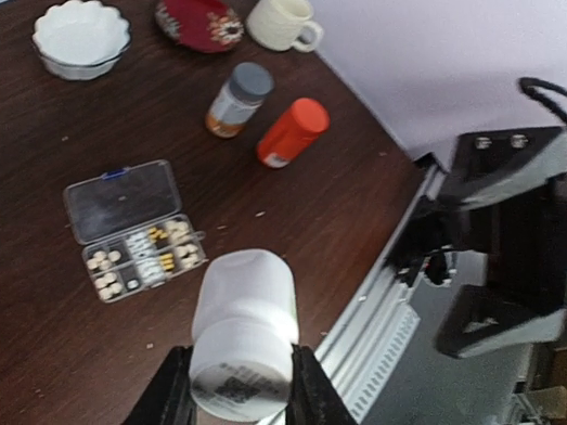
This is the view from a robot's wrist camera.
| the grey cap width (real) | 2.0 inches |
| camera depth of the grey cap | 17.1 inches |
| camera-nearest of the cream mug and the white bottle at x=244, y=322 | the white bottle |
